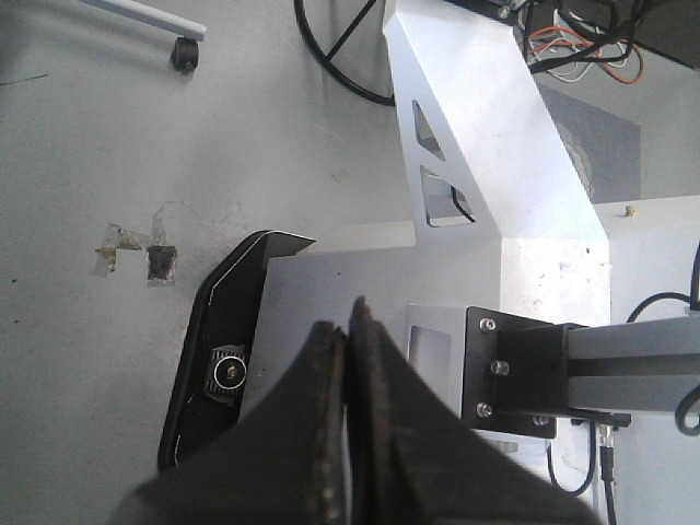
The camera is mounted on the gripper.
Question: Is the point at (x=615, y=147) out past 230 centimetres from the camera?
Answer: no

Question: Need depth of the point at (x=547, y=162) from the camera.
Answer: 47.1 centimetres

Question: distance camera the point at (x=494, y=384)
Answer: 32.4 centimetres

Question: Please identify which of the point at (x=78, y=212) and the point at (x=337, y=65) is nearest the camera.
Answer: the point at (x=78, y=212)

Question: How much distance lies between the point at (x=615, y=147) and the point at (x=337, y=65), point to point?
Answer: 84.1 centimetres

